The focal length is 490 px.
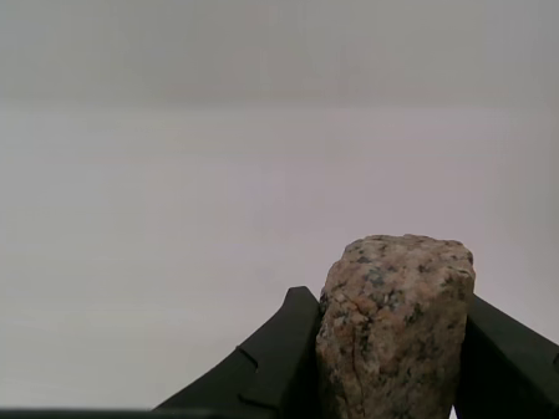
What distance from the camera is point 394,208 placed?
0.871 ft

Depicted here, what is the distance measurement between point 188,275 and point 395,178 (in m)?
0.126

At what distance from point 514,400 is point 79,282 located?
0.868 feet

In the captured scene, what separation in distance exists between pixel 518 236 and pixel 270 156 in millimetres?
144

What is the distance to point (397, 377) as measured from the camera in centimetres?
7.4

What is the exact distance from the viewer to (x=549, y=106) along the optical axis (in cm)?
25.6

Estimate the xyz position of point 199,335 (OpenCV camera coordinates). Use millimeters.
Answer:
(-44, 70, 276)

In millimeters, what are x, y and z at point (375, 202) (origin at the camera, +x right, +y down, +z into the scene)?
(53, -4, 267)

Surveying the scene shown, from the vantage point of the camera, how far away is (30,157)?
29.1 cm

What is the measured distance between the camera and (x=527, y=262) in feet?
0.838

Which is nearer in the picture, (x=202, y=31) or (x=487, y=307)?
(x=487, y=307)

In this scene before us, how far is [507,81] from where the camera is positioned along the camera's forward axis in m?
0.260

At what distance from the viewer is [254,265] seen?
0.274 meters

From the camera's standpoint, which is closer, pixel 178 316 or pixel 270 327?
pixel 270 327

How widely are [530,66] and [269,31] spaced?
14.5 centimetres

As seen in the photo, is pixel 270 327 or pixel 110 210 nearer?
pixel 270 327

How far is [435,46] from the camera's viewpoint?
0.870ft

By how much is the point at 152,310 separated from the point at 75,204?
2.88 inches

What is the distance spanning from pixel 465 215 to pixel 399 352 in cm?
20.7

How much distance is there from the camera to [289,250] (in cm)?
27.2

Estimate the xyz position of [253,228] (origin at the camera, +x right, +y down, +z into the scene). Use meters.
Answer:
(-0.014, 0.011, 0.275)
